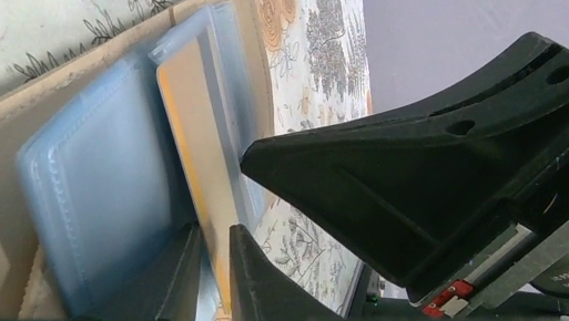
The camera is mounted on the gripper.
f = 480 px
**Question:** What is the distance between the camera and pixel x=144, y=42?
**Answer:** approximately 5.5 in

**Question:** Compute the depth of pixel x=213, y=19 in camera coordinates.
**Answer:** approximately 6.9 in

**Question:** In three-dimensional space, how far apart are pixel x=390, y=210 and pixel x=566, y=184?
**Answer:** approximately 2.3 in

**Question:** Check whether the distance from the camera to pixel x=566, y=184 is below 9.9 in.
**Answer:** yes

